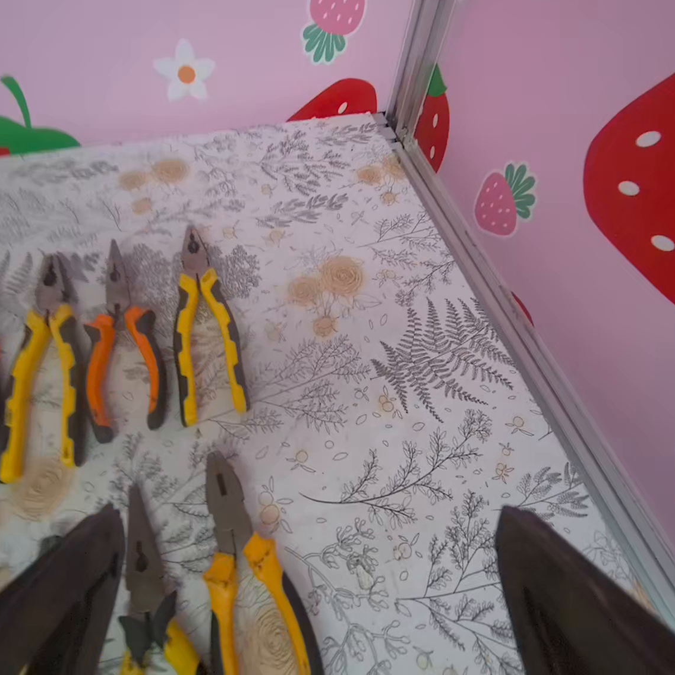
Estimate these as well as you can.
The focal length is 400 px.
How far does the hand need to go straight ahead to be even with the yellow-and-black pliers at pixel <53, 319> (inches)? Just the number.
9.3
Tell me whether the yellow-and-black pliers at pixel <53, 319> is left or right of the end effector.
left
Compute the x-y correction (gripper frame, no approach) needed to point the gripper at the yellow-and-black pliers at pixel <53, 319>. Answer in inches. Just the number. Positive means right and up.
(-8.4, -2.7)
